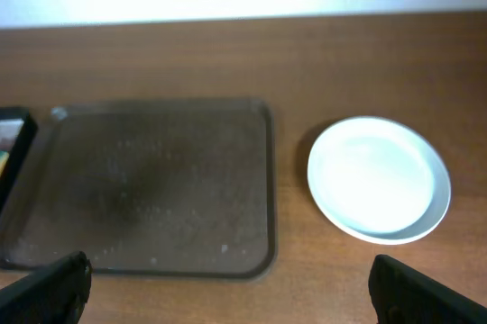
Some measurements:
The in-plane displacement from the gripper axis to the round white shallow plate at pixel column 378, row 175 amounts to 22 centimeters to the right and 12 centimeters down.
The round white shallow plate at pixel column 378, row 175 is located 40 centimeters from the end effector's fingertips.
